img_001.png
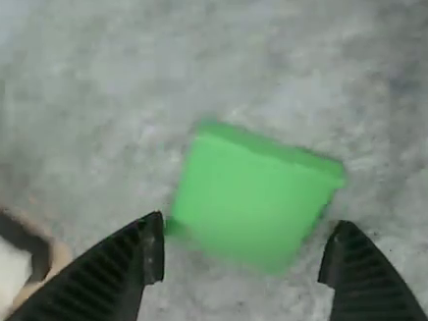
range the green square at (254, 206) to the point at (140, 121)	0.04 m
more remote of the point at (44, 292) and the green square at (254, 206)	The green square at (254, 206)
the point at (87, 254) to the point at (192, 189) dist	0.03 m
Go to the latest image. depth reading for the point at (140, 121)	0.12 m
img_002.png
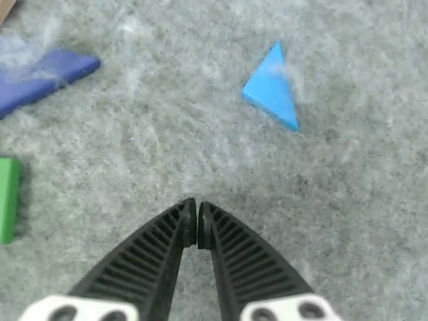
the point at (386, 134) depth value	0.17 m
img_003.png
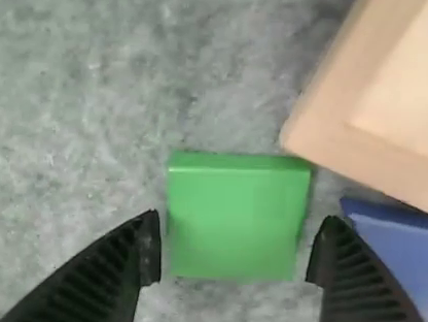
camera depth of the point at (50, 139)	0.13 m
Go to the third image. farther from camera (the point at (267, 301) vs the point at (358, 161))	The point at (267, 301)
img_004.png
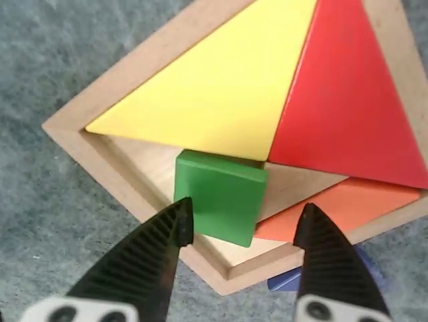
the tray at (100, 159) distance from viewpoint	0.13 m
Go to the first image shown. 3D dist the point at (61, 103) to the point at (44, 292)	0.05 m
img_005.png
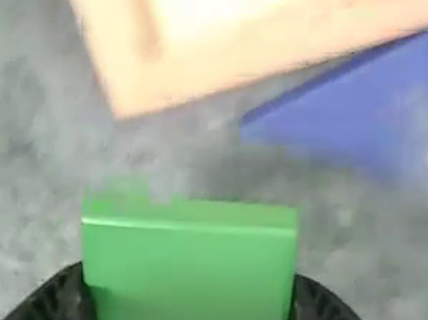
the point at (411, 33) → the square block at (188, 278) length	0.07 m
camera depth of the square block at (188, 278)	0.12 m
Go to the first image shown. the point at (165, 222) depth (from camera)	0.13 m
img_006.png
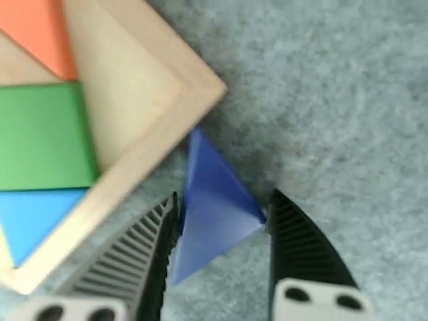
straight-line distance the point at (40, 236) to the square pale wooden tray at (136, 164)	0.05 m
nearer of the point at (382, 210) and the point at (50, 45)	The point at (50, 45)
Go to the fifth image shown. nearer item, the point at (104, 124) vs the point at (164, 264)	The point at (164, 264)
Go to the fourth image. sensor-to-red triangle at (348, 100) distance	0.11 m
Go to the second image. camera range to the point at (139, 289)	0.08 m
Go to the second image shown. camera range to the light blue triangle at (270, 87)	0.16 m
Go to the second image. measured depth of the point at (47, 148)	0.14 m
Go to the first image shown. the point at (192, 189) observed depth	0.12 m
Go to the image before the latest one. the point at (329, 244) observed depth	0.16 m
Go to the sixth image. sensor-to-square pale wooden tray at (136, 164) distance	0.11 m
